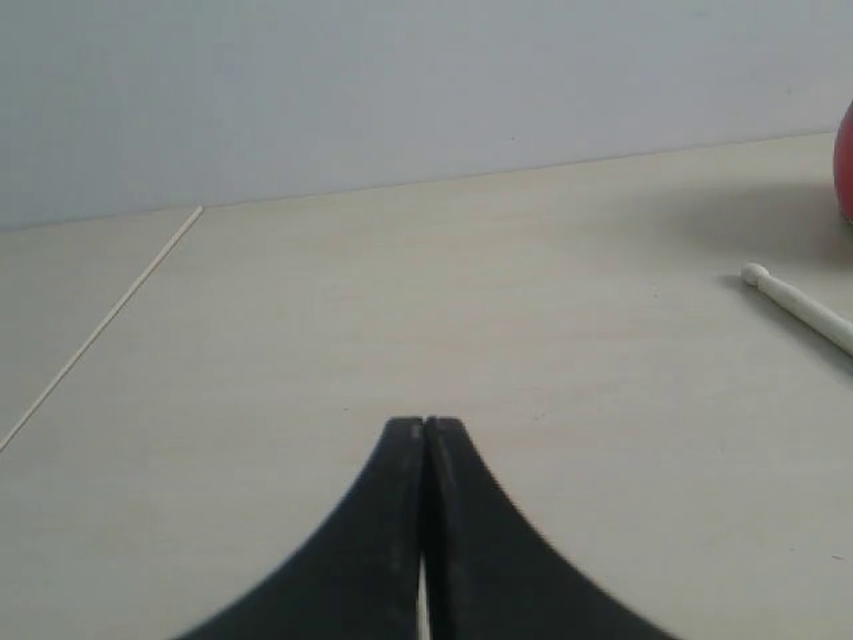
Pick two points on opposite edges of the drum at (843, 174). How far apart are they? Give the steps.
Actual span ≈ 6.9 cm
Endpoints: (843, 119), (843, 216)
Span in the image = 216 - 119 = 97 px
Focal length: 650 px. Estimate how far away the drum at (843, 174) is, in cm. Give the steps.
Depth = focal length * actual span / span in the image = 650 * 6.9 / 97 = 46.2 cm
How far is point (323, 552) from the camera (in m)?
0.074
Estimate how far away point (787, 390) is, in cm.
36.4
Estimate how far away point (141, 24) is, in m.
0.613
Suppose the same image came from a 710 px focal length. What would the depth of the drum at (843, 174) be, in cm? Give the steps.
Depth = focal length * actual span / span in the image = 710 * 6.9 / 97 = 50.5 cm
